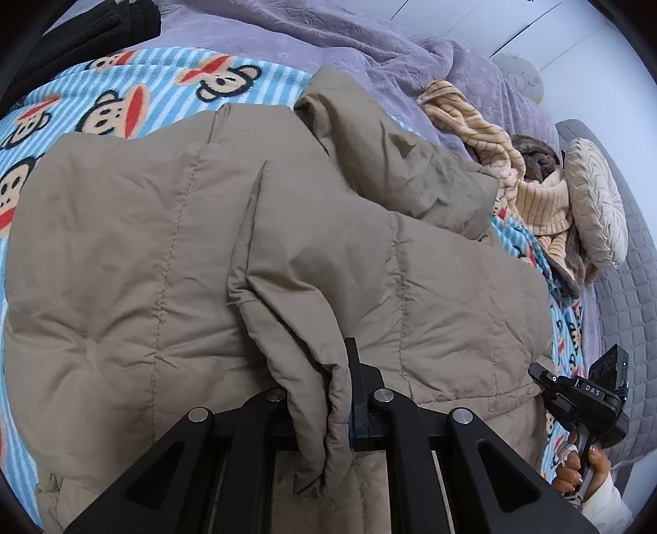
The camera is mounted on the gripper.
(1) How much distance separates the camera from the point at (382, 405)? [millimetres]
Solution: About 75mm from the camera.
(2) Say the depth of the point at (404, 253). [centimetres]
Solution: 15.4cm or so.
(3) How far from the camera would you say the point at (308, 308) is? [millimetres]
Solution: 104mm.
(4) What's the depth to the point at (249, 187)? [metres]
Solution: Looks like 0.110m.
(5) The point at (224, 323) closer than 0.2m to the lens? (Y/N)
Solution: Y
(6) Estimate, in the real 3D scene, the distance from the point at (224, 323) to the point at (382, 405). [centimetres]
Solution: Looks like 6.8cm.
